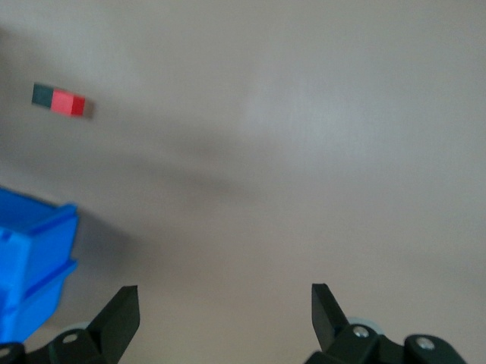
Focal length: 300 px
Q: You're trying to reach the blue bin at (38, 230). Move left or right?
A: The blue bin at (38, 230)? left.
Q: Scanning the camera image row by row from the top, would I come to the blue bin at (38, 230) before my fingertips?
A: Yes.
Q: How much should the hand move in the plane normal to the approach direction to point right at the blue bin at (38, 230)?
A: It's 309 millimeters left and 49 millimeters down in the gripper's frame.
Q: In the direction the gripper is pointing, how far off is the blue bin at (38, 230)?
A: The blue bin at (38, 230) is 290 millimeters ahead.
